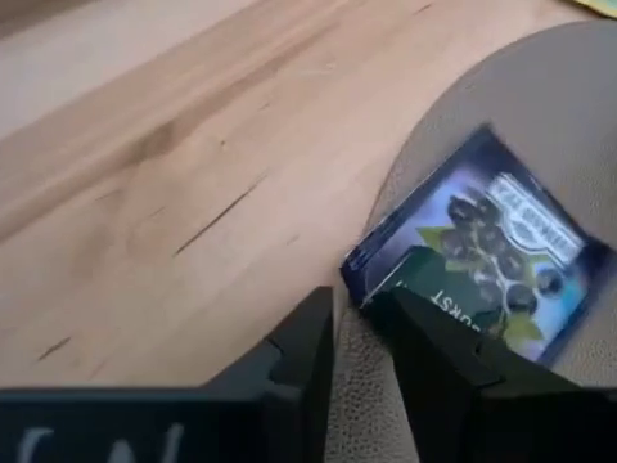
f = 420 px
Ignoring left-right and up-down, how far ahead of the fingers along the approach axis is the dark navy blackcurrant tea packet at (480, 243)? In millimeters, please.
Still 19 millimeters.
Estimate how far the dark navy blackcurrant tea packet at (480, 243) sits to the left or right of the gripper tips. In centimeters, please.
Roughly 3.6 centimeters to the right.
